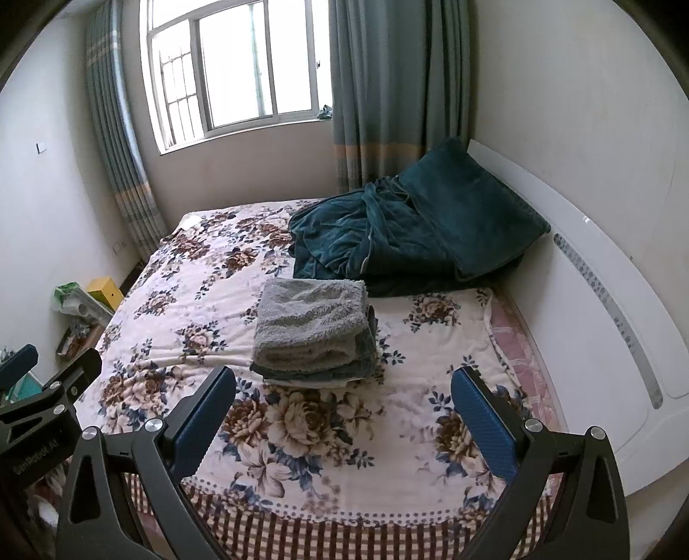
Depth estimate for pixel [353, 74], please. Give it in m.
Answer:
1.240 meters or so.
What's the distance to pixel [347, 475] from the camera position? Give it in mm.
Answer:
613 millimeters, roughly.
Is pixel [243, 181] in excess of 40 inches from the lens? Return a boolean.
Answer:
True
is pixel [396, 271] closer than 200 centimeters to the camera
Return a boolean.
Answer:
True
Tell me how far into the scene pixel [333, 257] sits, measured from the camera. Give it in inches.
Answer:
I'd say 42.6 inches.
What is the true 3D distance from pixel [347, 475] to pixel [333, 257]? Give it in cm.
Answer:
Estimated: 81.3 centimeters.
